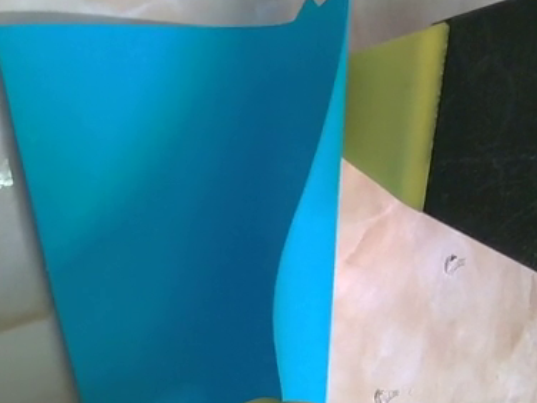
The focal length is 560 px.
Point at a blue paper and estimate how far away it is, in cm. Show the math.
Location: (182, 146)
Endpoints: (41, 246), (337, 196)
Size in pixels = √((337 − 41)² + (246 − 196)²) = 300 px
Real size ≈ 5.8 cm
Depth = focal length × real size / size in pixels = 560 × 5.8 / 300 = 10.8 cm
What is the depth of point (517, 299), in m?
0.231
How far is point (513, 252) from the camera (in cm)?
9.6
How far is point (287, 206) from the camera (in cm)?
11.4
